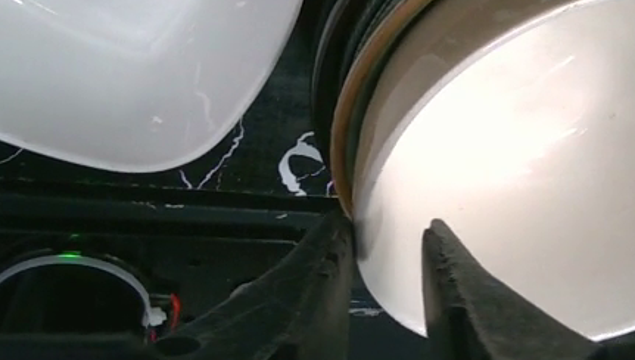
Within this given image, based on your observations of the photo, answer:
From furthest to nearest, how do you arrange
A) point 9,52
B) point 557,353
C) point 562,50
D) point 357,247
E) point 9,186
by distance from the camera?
point 9,186 → point 9,52 → point 562,50 → point 357,247 → point 557,353

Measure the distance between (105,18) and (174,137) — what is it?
4.7cm

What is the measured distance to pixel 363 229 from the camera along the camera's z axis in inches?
5.44

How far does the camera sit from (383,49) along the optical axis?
13.5 cm

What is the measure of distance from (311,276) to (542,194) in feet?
0.33

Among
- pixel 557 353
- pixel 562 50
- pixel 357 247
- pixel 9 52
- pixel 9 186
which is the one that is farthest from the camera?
pixel 9 186

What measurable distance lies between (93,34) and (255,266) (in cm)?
13.1

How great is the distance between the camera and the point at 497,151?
178mm

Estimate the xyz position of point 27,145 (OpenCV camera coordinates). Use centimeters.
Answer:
(-8.3, -1.0, 19.5)

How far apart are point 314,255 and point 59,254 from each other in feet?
0.62

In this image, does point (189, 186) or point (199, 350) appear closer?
point (199, 350)

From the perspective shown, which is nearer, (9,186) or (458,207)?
(458,207)

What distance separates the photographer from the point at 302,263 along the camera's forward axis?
11.1 centimetres

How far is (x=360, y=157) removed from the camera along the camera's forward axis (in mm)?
136

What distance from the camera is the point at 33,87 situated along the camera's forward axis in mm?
202

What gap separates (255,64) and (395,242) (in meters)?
0.07

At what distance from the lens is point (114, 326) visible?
0.26 metres

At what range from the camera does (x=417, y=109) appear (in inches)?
4.58

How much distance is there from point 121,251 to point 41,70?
0.337 feet

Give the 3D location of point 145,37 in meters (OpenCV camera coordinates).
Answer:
(-0.057, -0.048, 0.219)

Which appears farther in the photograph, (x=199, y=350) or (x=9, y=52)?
(x=9, y=52)

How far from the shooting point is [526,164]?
179mm

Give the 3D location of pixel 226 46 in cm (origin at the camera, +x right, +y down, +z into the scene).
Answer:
(-2.8, -4.1, 20.1)
